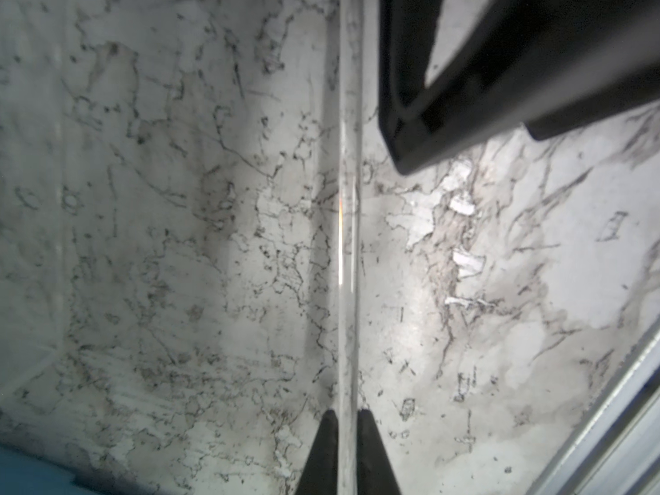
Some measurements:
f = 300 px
The surface at 168,339 sits 115 mm from the camera.
By my estimate, the surface at 85,11 is 87 mm from the camera.
The distance between the lens and the surface at 531,457 is 123 mm.
The camera sees the surface at 139,22 at a depth of 87 mm.
The segment joining the surface at 531,457 and the surface at 600,187 has a length of 109 mm.
The straight-line distance between the surface at 168,339 and the surface at 307,467 is 74 mm.
Along the camera's viewing axis, the surface at 600,187 is 91 mm out.
Comparing the surface at 307,467 and the surface at 475,460, the smaller distance from the camera belongs to the surface at 307,467.
